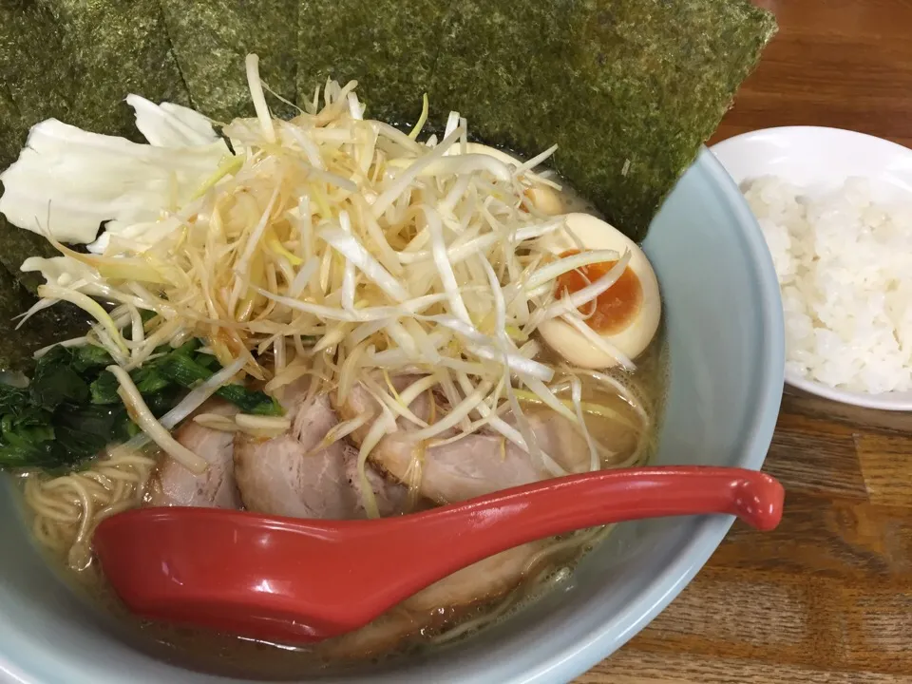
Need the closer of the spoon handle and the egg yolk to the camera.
Looks like the spoon handle.
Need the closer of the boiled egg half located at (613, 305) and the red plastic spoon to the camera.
Looks like the red plastic spoon.
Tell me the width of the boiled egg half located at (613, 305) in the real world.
I'd say 4.5 centimeters.
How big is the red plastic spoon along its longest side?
It's about 15.4 centimeters long.
